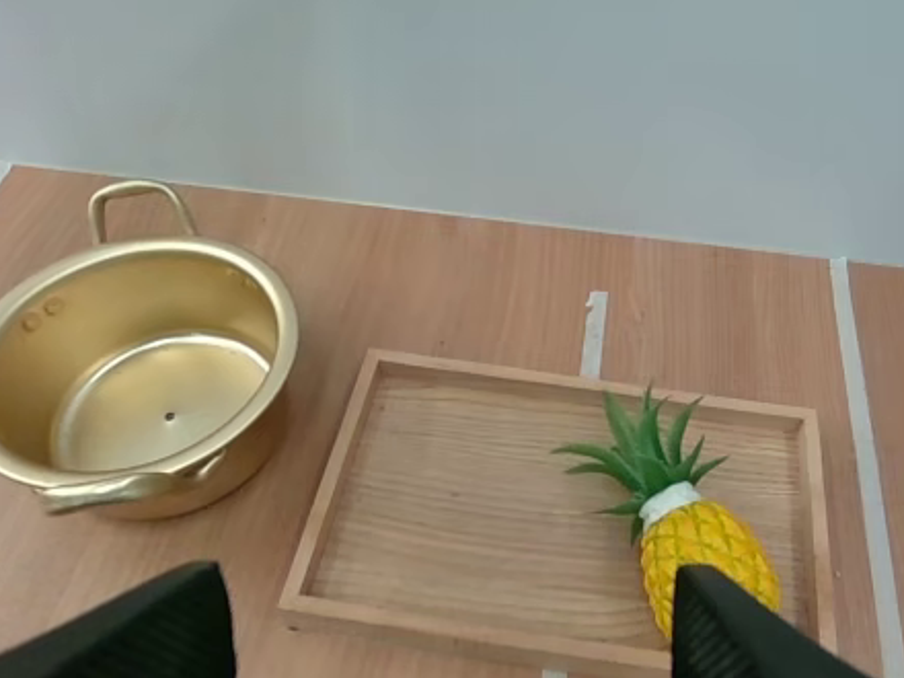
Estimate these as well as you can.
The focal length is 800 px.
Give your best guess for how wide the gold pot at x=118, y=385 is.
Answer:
About 6 inches
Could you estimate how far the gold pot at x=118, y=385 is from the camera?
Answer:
About 18 inches
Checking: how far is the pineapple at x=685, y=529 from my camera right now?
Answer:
About 14 inches
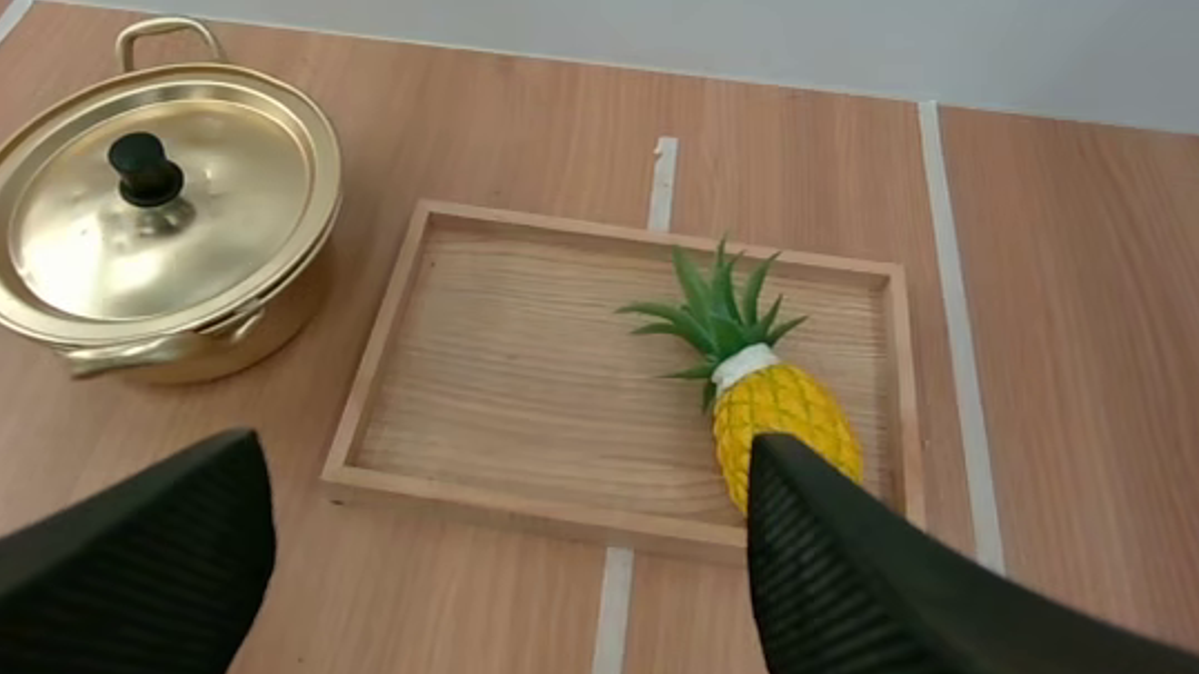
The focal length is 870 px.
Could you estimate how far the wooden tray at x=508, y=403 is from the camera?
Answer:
About 16 inches
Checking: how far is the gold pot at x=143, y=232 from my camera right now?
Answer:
About 15 inches
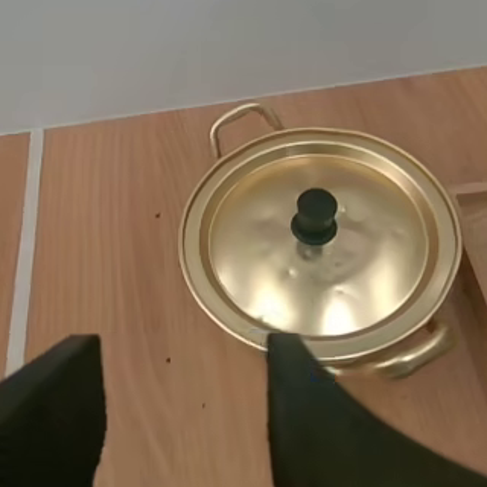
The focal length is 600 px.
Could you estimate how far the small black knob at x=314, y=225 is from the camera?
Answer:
About 13 inches
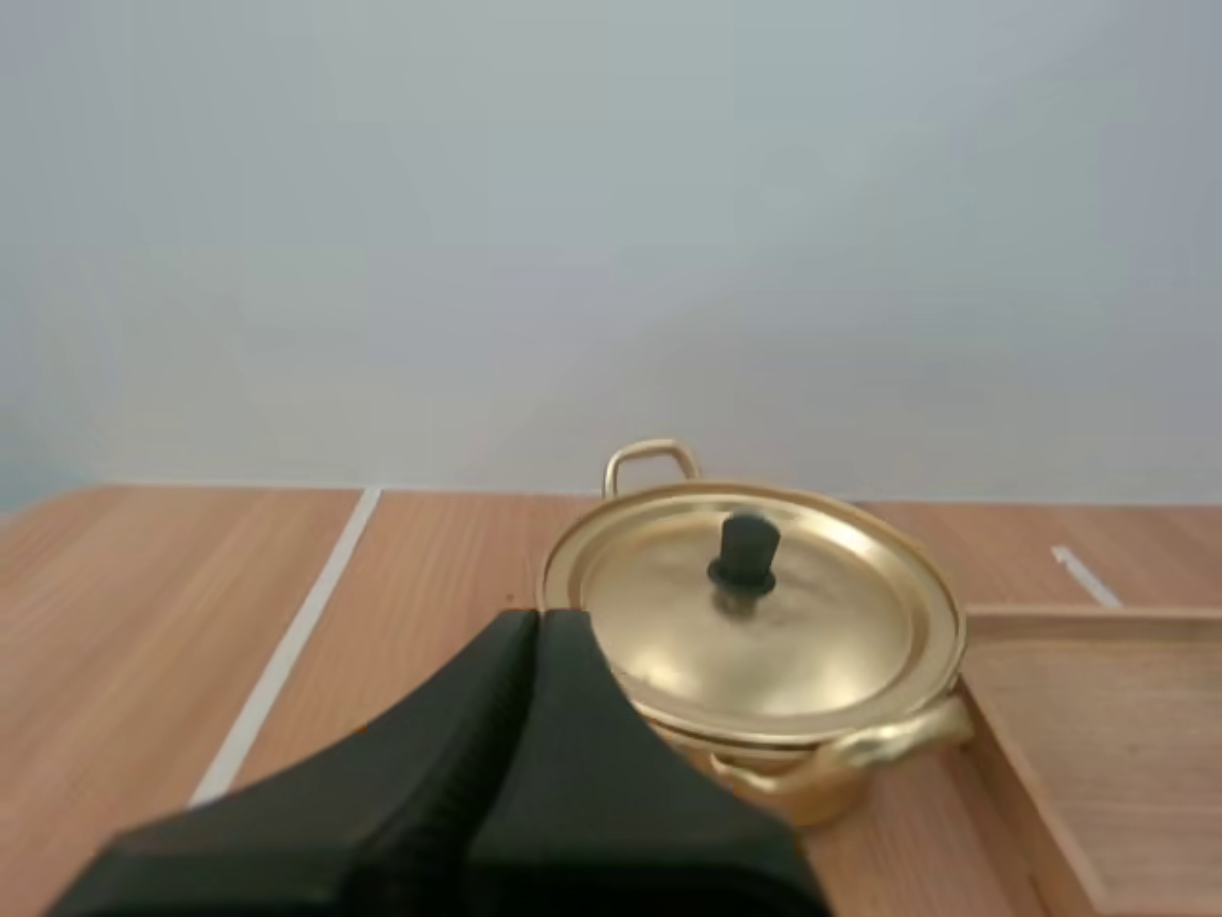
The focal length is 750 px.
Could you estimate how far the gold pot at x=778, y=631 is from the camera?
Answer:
About 11 inches
